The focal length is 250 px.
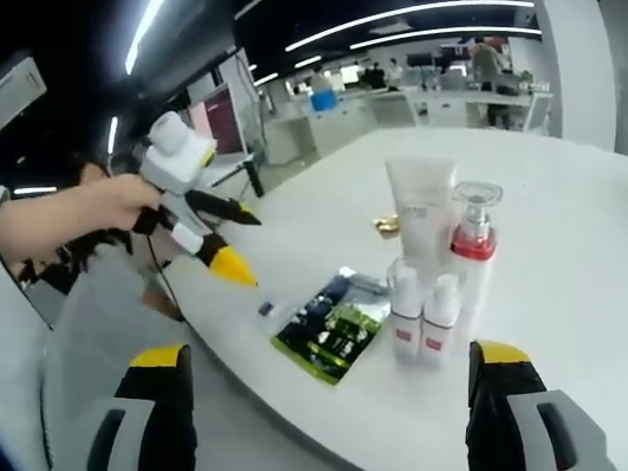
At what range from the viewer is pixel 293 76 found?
4217 millimetres

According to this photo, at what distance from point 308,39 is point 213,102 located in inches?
173.56

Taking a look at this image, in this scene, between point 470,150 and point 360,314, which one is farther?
point 470,150

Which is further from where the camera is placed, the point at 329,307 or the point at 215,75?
the point at 215,75

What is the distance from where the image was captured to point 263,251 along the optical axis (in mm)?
504

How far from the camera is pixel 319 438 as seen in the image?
18.3 centimetres

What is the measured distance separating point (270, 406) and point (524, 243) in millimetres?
426

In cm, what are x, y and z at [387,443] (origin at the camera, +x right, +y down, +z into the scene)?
(6.2, 18.8, 16.1)

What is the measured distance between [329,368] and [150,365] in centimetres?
21.5

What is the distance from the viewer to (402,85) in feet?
12.454

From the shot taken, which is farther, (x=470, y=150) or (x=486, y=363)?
(x=470, y=150)

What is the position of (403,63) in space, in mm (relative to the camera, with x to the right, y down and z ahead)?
(1591, -3176, 3597)

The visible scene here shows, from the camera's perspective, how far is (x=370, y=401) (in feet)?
0.667

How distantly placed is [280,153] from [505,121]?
10.323 ft

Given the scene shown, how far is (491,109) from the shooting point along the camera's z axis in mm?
2028

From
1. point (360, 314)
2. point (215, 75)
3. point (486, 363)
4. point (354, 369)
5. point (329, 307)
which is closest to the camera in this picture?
point (486, 363)

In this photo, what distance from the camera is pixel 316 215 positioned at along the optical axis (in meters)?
0.564

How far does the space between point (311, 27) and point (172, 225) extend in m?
4.878

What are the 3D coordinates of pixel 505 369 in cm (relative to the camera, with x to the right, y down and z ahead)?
(6.9, 5.0, 6.2)

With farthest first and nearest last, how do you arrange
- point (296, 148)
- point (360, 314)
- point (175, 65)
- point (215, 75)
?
point (296, 148) → point (215, 75) → point (175, 65) → point (360, 314)

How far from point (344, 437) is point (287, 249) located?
1.163 ft

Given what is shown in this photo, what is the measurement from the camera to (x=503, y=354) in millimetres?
71

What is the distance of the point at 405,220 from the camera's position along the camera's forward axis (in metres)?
0.215
